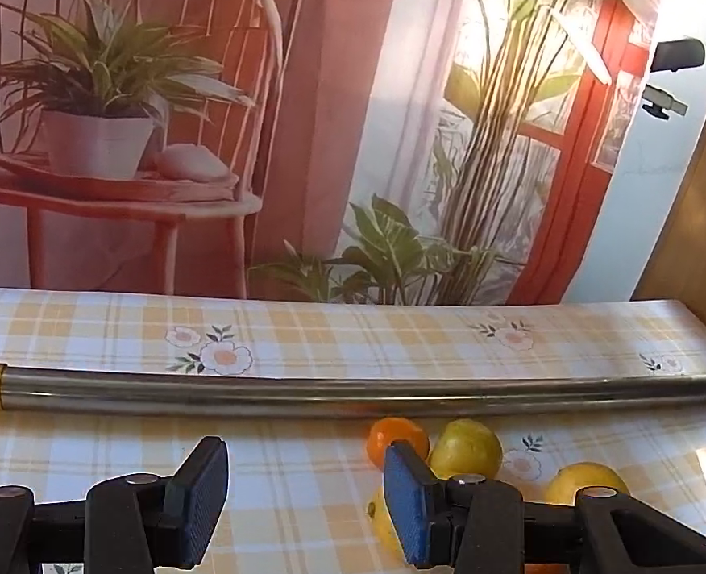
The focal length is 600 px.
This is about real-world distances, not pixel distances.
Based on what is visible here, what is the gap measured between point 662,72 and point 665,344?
58.5 centimetres

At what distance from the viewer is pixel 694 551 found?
69mm

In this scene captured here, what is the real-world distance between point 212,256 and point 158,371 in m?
0.40

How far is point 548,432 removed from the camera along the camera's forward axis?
44.1 centimetres

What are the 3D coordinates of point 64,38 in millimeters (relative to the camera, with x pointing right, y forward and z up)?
(-327, 598, 292)

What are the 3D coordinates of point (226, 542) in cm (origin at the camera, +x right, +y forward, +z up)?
(-6.7, 30.2, -13.9)

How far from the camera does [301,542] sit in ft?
1.03

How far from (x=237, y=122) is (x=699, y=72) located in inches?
31.28

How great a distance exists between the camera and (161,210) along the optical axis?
0.74 meters

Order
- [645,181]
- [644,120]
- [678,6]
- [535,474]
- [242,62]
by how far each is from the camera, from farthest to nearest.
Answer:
[645,181] > [644,120] > [678,6] > [242,62] > [535,474]

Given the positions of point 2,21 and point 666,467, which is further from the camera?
point 2,21

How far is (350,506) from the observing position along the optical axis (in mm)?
345

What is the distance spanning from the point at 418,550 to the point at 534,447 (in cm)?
35.3

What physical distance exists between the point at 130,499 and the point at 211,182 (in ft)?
2.25

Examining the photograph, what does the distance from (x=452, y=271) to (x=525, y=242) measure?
11.8cm

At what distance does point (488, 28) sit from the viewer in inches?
27.22

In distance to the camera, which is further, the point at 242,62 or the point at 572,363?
the point at 242,62

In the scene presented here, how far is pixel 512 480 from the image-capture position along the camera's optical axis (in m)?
0.39

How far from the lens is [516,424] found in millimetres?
441

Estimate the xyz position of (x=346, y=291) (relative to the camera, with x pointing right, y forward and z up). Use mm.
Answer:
(-9, 872, -6)

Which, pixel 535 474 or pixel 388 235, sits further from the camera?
pixel 388 235

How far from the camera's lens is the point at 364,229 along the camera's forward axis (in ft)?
2.70

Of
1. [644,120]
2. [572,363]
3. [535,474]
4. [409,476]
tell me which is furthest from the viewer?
[644,120]
